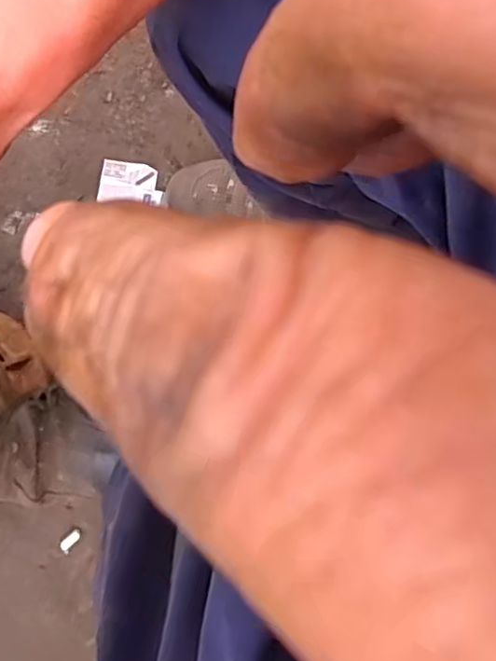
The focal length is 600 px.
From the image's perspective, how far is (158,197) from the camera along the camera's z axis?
67.4cm

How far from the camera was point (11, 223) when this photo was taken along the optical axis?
67.9 cm

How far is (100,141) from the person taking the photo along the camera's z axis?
2.192ft

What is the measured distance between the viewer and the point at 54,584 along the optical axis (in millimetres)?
723

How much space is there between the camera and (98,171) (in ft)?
2.206

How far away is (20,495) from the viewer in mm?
568

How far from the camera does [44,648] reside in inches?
28.74
